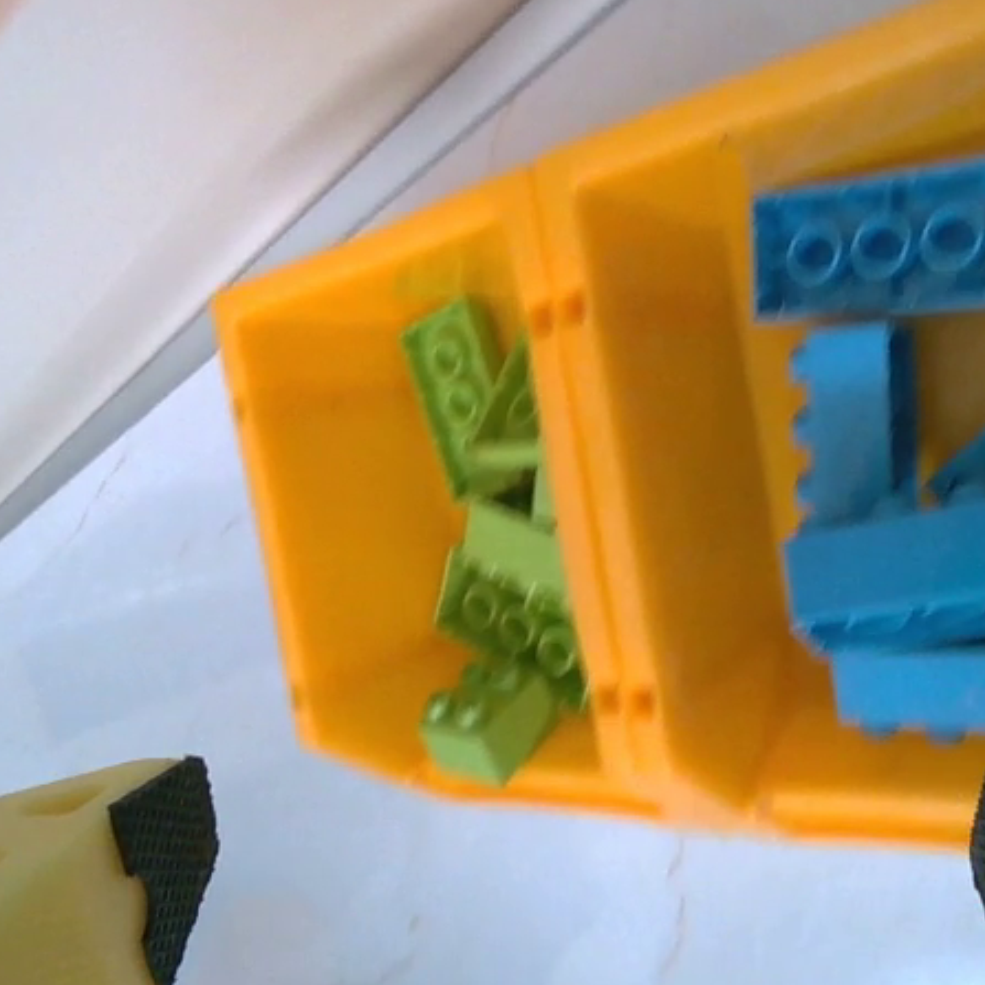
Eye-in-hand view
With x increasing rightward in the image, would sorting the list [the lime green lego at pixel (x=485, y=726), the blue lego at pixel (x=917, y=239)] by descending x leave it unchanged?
No
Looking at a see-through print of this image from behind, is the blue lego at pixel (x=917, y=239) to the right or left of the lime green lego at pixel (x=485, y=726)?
Left
